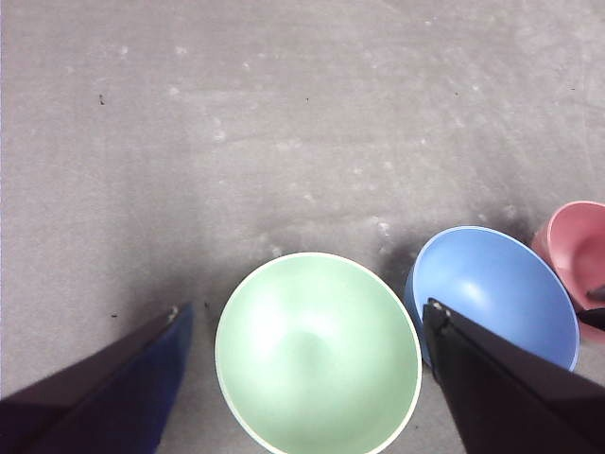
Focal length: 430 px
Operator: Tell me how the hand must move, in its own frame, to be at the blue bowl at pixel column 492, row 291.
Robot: Right by 0.179 m; down by 0.135 m; forward by 0.258 m.
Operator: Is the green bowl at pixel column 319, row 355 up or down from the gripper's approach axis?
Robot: Down.
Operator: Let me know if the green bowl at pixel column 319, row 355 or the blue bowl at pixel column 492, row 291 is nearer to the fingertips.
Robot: The green bowl.
